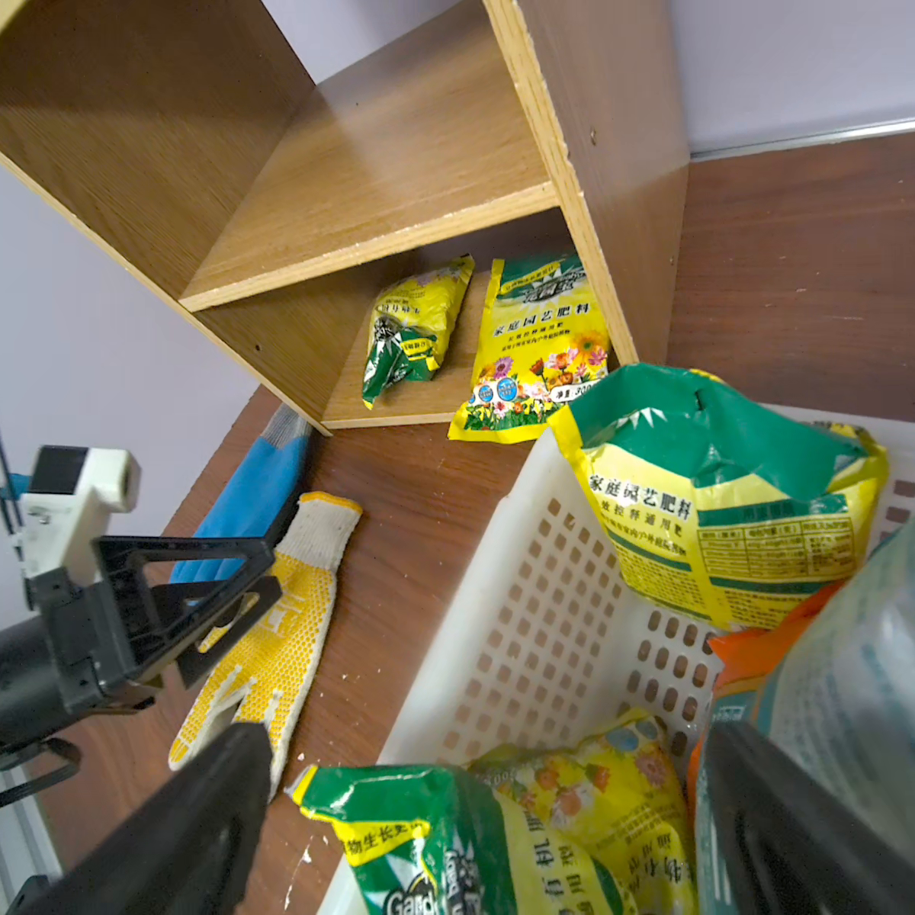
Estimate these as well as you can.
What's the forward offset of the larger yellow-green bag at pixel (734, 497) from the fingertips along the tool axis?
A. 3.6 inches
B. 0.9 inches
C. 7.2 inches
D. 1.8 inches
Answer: A
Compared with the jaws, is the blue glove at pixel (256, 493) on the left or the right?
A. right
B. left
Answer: B
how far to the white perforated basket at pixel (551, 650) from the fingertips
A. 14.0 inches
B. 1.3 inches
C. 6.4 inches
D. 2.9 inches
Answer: C
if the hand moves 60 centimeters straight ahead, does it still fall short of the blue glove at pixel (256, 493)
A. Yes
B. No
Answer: B
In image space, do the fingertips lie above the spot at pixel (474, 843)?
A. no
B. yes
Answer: B
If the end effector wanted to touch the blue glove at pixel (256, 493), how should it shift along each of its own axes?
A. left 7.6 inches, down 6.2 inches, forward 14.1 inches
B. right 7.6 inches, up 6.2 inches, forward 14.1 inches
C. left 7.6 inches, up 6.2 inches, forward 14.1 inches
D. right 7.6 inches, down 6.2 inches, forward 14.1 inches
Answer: A
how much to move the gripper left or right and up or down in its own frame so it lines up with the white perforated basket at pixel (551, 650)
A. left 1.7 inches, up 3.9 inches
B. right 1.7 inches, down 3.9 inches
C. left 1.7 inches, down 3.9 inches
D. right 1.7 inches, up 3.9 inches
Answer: B
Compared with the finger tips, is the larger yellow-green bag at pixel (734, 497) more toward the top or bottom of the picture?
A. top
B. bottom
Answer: A
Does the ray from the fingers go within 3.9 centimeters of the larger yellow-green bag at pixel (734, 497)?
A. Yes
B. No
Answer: B
